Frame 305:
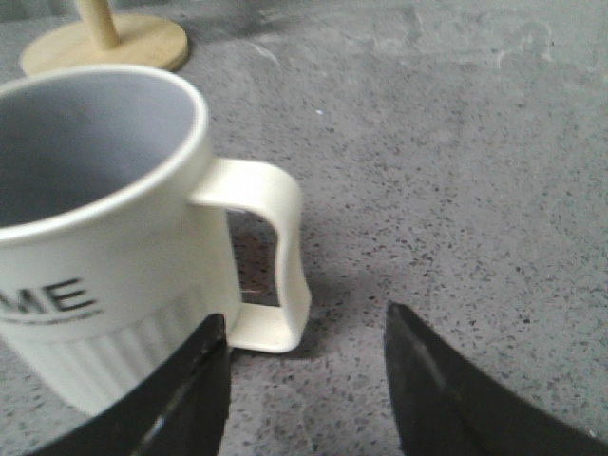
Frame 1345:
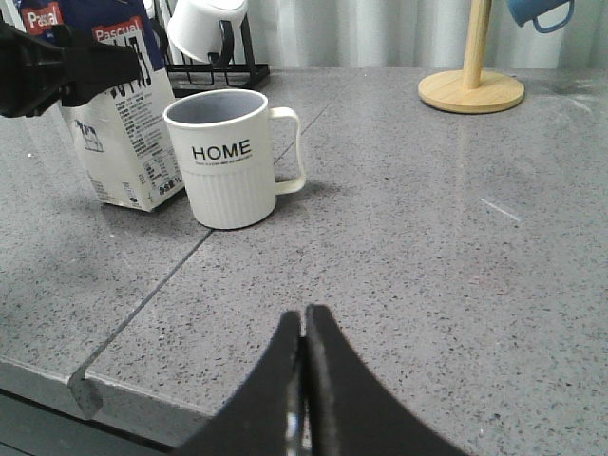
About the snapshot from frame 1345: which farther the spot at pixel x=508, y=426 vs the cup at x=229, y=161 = the cup at x=229, y=161
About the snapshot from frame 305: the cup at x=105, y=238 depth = 10.7 centimeters
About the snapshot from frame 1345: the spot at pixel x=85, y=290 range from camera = 34.4 centimeters
